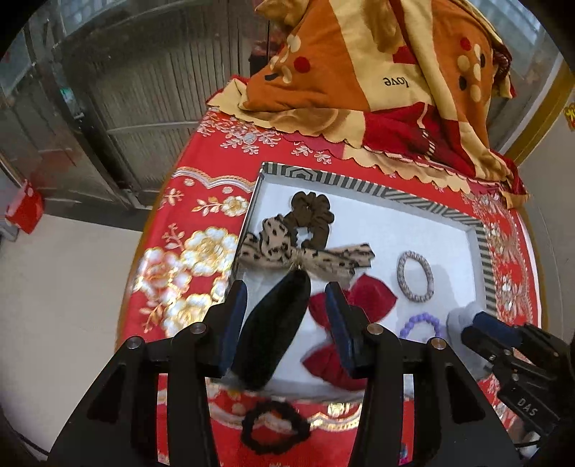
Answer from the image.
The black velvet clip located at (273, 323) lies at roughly 16.0 cm from the camera.
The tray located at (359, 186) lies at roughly 24.4 cm from the camera.
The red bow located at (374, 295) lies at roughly 18.6 cm from the camera.
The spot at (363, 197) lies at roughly 25.8 cm from the camera.
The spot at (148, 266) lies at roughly 19.9 cm from the camera.
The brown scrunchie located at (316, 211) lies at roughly 22.9 cm from the camera.
